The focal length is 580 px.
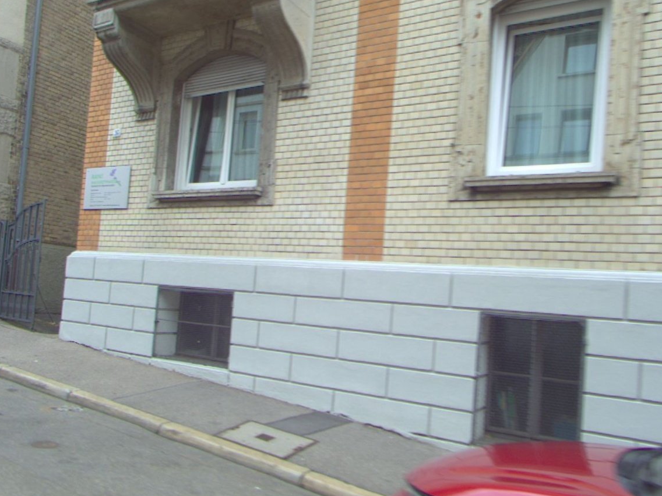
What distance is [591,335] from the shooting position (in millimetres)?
4906

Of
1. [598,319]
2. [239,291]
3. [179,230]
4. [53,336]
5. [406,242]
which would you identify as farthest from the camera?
[53,336]

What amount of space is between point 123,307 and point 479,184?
5173 mm

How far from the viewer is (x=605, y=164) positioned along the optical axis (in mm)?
5157

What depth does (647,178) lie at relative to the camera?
491 cm

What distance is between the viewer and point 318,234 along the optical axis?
657 centimetres

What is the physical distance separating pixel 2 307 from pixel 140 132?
4.38 m

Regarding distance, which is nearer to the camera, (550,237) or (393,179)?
(550,237)

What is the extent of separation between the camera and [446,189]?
5803 millimetres

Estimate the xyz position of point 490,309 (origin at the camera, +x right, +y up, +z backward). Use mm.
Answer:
(1500, -556, -5369)

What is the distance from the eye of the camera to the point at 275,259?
6.81 m

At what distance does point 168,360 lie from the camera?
7480 mm

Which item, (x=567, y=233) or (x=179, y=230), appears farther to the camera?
(x=179, y=230)

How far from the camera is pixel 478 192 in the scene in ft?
18.4

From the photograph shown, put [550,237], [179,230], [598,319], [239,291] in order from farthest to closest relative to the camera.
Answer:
1. [179,230]
2. [239,291]
3. [550,237]
4. [598,319]

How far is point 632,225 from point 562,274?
2.26 feet

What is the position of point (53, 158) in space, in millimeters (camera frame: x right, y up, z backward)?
(-5572, 1718, -11703)

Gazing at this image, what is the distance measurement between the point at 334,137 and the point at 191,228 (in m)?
2.34

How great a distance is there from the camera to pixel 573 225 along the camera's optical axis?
5151mm

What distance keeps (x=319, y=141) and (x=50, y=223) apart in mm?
7431

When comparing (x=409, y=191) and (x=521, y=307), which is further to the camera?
(x=409, y=191)

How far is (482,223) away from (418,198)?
72cm

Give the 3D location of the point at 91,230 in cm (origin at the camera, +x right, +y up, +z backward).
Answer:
(-358, 25, -865)
